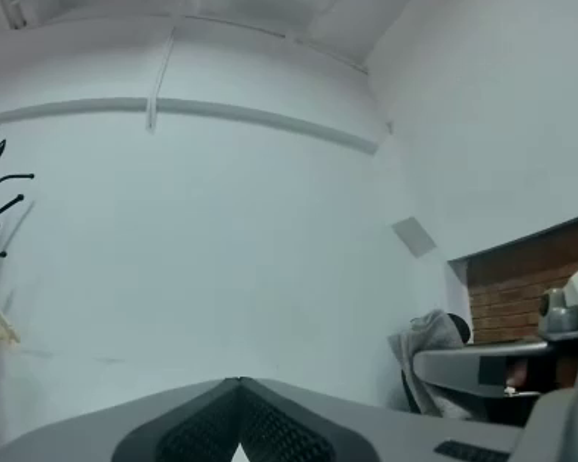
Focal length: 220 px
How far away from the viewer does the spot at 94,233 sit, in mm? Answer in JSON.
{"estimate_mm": 619}

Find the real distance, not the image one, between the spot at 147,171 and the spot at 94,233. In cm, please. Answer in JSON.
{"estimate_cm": 33.1}

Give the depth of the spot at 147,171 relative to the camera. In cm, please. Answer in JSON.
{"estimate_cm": 79.3}

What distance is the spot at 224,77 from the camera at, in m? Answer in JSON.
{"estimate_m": 1.095}

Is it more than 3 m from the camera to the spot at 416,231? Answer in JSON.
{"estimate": false}

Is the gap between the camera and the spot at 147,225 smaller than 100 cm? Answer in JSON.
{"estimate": true}

